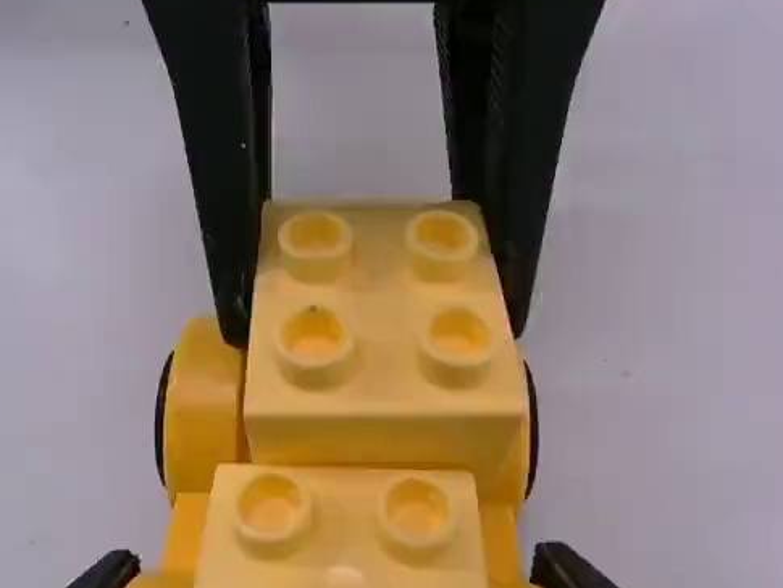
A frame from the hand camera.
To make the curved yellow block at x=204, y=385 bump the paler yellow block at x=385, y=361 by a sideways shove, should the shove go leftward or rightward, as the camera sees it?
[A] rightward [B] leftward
[A] rightward
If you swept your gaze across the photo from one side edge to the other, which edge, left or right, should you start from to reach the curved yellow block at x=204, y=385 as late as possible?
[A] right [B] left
[A] right
